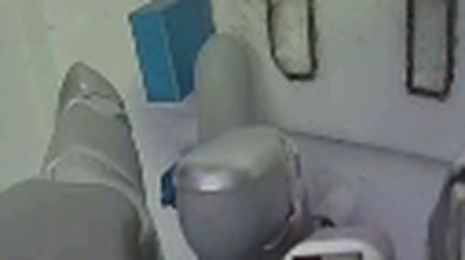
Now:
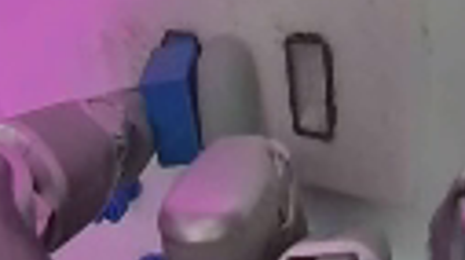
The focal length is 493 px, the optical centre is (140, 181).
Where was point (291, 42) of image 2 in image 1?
out of view
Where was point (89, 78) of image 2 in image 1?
hidden
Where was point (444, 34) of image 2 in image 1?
out of view
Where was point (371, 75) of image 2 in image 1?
out of view
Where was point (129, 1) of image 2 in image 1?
out of view
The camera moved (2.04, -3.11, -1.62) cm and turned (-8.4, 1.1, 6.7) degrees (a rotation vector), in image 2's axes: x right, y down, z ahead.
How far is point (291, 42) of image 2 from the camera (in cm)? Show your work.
In image 1: out of view, so can't triangulate
Depth by eye ≈ 11.1 cm
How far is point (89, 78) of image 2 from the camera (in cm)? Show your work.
In image 1: hidden, so can't triangulate
Depth by eye ≈ 16.8 cm
